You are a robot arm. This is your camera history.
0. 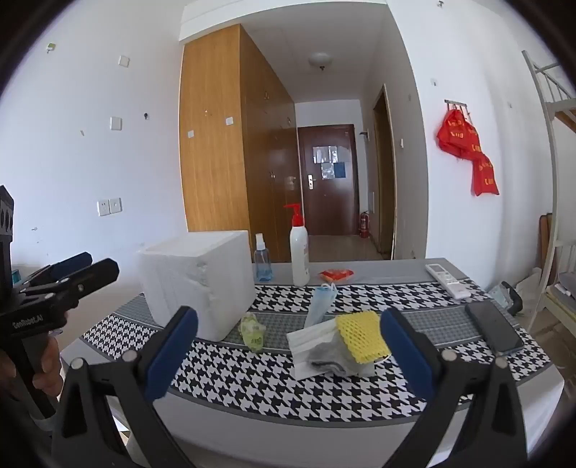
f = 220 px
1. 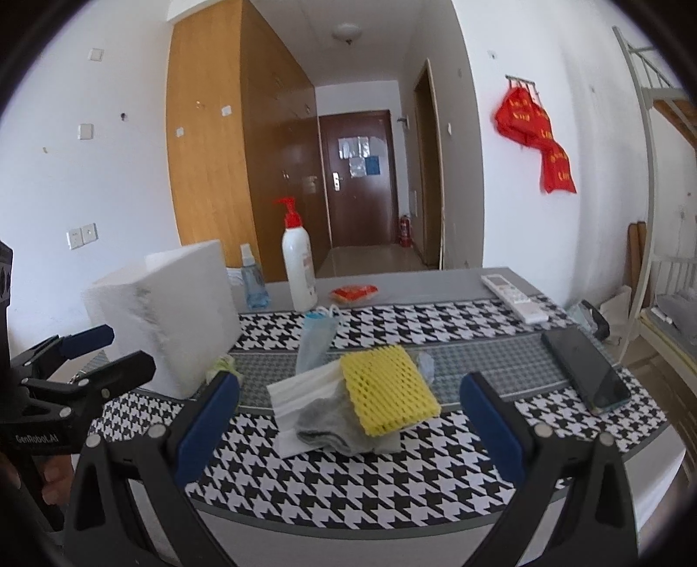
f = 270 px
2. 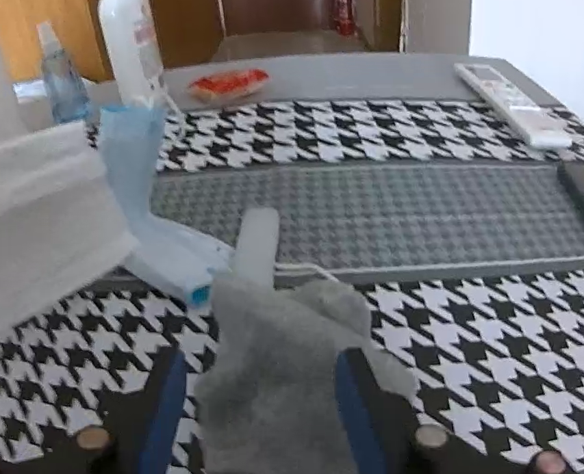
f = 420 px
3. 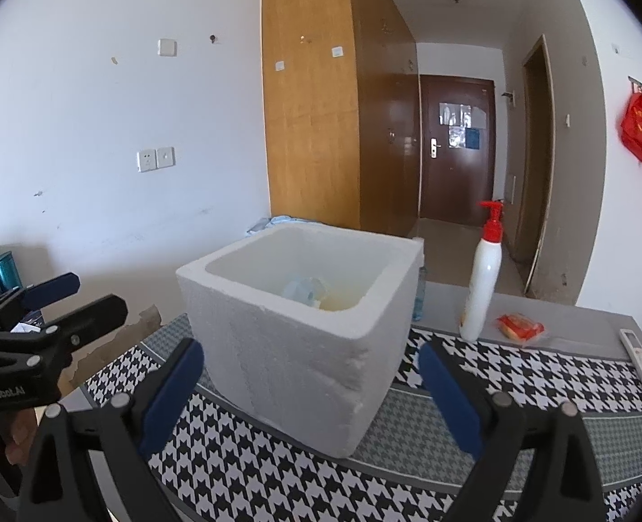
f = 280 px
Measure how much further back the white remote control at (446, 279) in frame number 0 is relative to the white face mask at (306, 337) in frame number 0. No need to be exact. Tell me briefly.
The gap is 111 millimetres.
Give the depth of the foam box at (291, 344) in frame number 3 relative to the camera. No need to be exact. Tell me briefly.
I'd estimate 173 millimetres.
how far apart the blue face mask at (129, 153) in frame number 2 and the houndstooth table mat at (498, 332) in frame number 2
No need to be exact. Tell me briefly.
Approximately 222 millimetres.
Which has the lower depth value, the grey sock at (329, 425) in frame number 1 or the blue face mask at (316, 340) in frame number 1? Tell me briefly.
That's the grey sock.
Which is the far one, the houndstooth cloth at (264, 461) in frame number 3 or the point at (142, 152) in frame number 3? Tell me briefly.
the point at (142, 152) in frame number 3
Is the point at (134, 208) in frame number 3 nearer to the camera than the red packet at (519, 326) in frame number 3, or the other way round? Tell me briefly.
Going with the red packet at (519, 326) in frame number 3.
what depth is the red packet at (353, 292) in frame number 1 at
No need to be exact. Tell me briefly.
Maybe 469 millimetres.
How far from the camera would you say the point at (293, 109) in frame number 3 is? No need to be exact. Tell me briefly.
Estimated at 1397 millimetres.
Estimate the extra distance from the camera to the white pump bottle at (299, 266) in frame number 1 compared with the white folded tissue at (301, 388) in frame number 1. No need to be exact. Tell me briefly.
Looks like 176 millimetres.
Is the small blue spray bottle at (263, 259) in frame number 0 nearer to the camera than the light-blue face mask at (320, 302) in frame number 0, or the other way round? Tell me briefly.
The light-blue face mask.
